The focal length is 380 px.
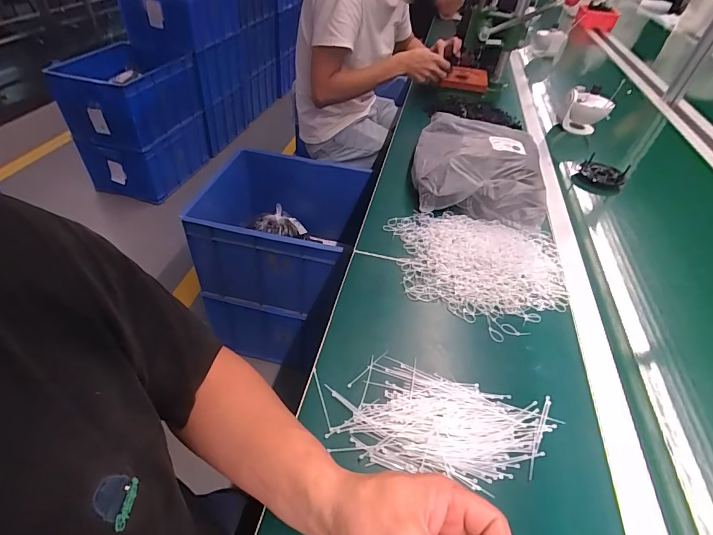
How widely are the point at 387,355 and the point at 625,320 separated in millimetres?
379

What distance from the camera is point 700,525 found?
0.395 meters

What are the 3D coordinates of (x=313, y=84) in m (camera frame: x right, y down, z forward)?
(-0.131, -0.531, 1.152)

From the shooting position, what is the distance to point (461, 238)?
0.679 meters

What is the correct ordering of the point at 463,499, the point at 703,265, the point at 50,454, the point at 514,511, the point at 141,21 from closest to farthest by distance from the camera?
1. the point at 50,454
2. the point at 463,499
3. the point at 514,511
4. the point at 703,265
5. the point at 141,21

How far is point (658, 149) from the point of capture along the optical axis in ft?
4.676

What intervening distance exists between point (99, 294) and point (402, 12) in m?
1.404

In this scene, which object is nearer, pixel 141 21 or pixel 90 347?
pixel 90 347

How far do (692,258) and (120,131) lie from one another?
6.650 ft

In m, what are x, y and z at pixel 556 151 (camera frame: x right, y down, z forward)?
(0.586, -0.337, 1.212)

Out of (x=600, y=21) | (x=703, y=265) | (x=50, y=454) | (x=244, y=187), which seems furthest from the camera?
(x=600, y=21)

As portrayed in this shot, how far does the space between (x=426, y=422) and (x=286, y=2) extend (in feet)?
8.352

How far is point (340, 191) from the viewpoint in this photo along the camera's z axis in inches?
51.11

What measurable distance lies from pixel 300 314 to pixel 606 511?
0.833 metres

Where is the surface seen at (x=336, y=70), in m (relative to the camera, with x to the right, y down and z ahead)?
(-0.061, -0.556, 1.130)

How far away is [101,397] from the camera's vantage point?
0.211 metres

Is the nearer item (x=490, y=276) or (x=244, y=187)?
(x=490, y=276)

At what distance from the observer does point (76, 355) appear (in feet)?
0.655

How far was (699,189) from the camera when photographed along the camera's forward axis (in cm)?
114.2

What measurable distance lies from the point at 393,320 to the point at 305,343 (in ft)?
2.178

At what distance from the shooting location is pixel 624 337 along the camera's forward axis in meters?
0.575

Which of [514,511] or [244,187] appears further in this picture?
[244,187]

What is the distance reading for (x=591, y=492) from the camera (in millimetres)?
406
